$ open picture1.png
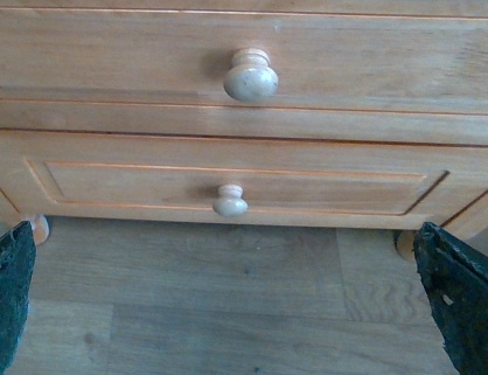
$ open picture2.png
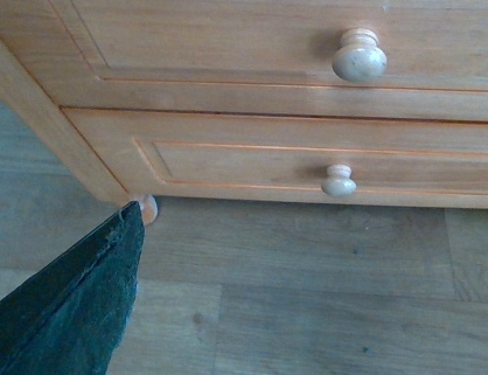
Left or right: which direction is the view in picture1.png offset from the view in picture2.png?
right
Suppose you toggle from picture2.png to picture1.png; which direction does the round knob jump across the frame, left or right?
left
